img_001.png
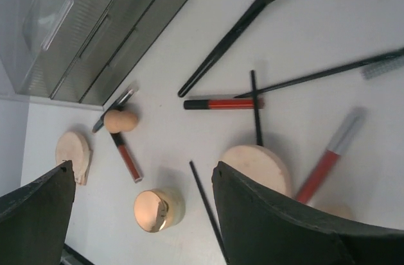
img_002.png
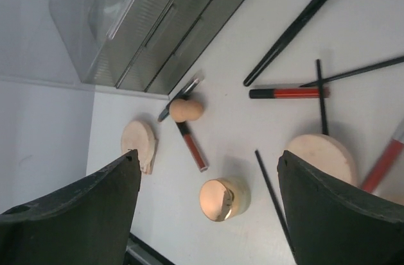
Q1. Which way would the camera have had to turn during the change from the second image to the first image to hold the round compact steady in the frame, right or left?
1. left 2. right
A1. 1

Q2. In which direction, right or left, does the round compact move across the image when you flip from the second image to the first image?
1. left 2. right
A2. 1

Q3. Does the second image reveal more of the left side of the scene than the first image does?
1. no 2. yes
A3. 2

